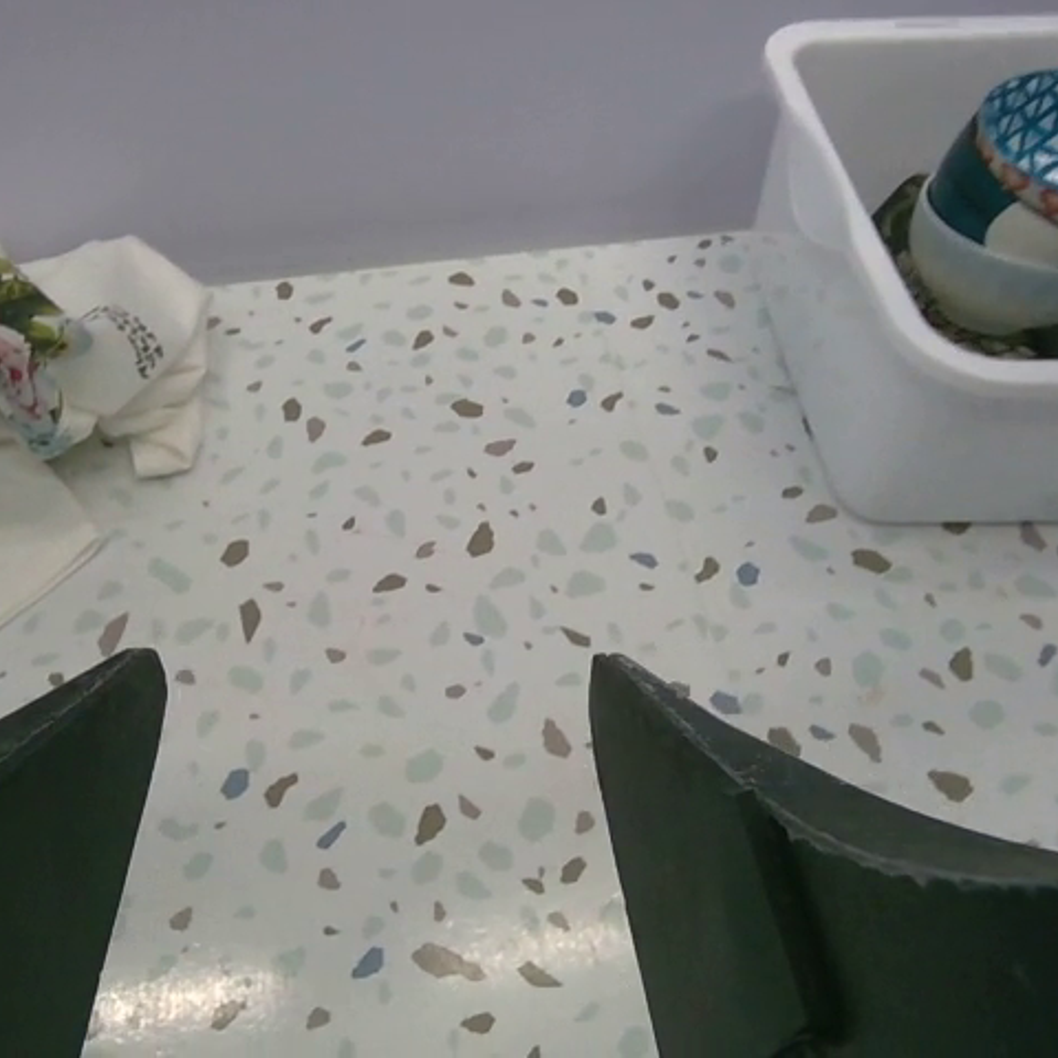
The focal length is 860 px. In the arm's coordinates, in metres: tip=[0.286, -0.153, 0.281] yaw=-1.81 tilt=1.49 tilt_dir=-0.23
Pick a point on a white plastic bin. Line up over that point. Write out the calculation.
White plastic bin: at (933, 430)
Going straight down, the gripper lands at: (425, 974)
Gap right in the image ≈ 0.248 m
Gap up in the image ≈ 0.215 m
Image right, in the arm's axes = (cos(yaw), sin(yaw)) = (cos(-1.81), sin(-1.81)) = (-0.237, -0.972)
Image up, in the arm's axes = (-sin(yaw), cos(yaw)) = (0.972, -0.237)
Move = gap right · image right + gap up · image up = 0.248 · (-0.237, -0.972) + 0.215 · (0.972, -0.237) = (0.150, -0.292) m
New position = tip + move = (0.286, -0.153) + (0.150, -0.292) = (0.436, -0.445) m
Distance to move = √(0.150² + (-0.292)²) = 0.328 m
Lined up before moving (within 0.02 m)? 0.328 ≥ 0.02, so no
